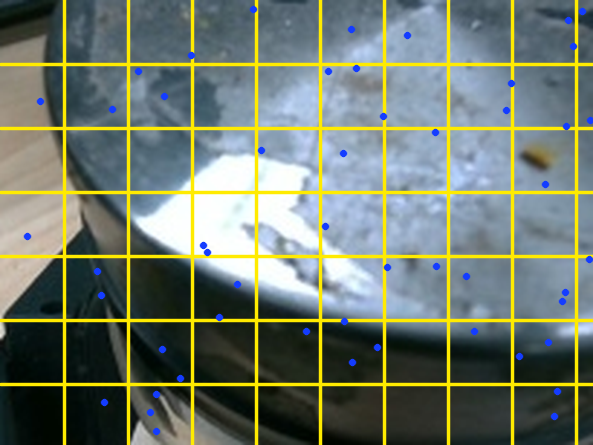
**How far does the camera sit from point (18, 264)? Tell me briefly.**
Around 169 millimeters.

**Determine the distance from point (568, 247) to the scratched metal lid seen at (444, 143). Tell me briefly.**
Roughly 13 millimeters in a straight line.

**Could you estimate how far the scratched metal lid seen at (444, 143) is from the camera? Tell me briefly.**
Maybe 54 millimeters.

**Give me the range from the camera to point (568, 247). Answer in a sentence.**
The camera is 48 millimeters from point (568, 247).

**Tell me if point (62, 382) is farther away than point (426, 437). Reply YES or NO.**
YES

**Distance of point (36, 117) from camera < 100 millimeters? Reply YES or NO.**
NO

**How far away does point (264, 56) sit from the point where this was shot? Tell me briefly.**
Depth: 59 millimeters.

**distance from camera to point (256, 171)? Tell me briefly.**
About 52 millimeters from the camera.

